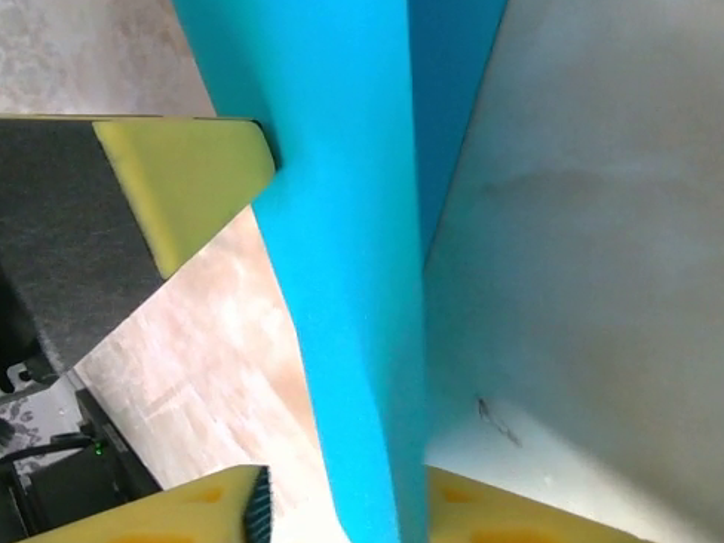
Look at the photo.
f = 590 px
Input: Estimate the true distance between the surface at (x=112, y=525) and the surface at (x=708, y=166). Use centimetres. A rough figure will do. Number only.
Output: 8
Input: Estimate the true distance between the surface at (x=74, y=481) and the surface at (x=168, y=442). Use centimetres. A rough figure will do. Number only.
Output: 14
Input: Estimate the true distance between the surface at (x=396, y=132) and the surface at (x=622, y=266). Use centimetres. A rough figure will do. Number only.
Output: 4
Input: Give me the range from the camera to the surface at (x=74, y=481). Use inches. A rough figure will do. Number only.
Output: 16
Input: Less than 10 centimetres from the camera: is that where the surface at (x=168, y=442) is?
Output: no
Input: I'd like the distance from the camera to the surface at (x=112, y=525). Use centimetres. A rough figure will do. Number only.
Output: 7
